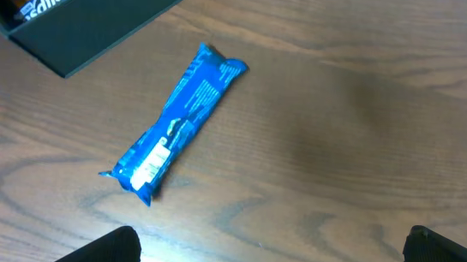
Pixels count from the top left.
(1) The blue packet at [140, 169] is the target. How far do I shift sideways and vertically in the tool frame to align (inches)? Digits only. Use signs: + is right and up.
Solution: [-4.8, -2.2]
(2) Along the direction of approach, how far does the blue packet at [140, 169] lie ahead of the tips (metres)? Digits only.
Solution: 0.155
